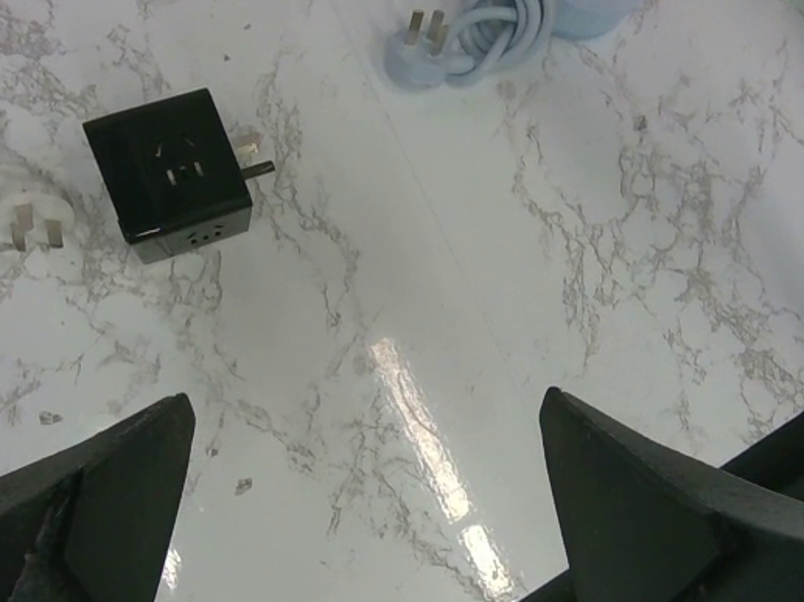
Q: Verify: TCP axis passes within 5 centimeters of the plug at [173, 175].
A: no
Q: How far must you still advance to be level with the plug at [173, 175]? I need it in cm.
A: Approximately 14.9 centimeters.
